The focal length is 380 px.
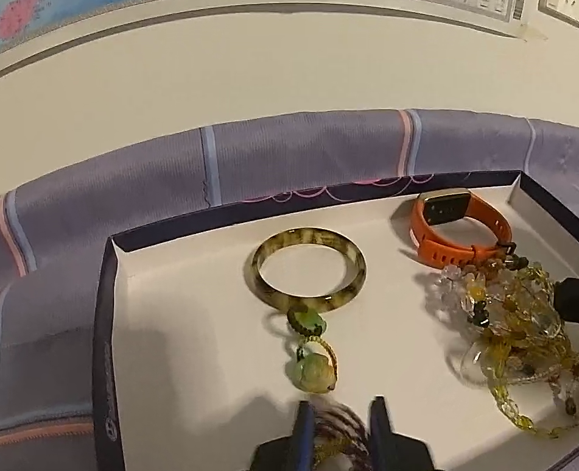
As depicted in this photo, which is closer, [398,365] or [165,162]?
[398,365]

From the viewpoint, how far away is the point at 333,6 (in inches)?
10.00

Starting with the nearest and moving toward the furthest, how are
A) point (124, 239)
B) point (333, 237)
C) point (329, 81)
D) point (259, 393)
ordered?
point (259, 393)
point (124, 239)
point (333, 237)
point (329, 81)

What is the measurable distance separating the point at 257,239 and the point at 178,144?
109 millimetres

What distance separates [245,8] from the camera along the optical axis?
0.24 m

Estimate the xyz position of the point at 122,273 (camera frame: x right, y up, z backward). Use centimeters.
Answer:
(-9.6, -1.7, -19.7)

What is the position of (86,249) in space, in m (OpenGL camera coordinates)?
(-0.141, -0.003, -0.234)

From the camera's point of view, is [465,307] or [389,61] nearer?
[465,307]

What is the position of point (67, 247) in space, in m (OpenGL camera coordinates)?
(-0.174, 0.000, -0.257)

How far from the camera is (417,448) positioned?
0.08m

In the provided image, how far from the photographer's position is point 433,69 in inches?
12.05

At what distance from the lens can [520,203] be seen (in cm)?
26.1

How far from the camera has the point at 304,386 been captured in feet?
0.48

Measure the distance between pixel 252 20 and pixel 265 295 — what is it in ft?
0.66

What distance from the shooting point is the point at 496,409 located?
0.438 feet

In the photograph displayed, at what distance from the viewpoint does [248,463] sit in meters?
0.12

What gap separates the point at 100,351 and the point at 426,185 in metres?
0.22

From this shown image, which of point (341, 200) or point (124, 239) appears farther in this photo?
point (341, 200)

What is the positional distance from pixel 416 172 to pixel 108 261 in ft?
0.88

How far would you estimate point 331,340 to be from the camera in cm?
16.8

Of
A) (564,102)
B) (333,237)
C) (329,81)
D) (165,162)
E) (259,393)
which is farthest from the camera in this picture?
(564,102)

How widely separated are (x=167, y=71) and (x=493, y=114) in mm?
313

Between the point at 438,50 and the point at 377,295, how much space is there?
247 millimetres
